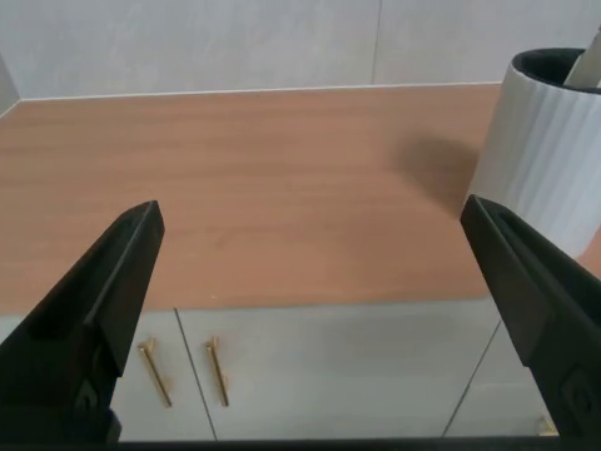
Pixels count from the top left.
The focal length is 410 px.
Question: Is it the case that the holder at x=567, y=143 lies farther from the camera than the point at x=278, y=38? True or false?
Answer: False.

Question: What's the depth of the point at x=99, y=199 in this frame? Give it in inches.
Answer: 22.8 inches.

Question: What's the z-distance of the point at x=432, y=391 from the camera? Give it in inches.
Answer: 25.1 inches.

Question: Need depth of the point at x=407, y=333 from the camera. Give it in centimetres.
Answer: 52.1 centimetres.

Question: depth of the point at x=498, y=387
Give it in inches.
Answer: 25.6 inches.

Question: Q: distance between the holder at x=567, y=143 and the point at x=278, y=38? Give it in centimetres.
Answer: 62.4 centimetres.

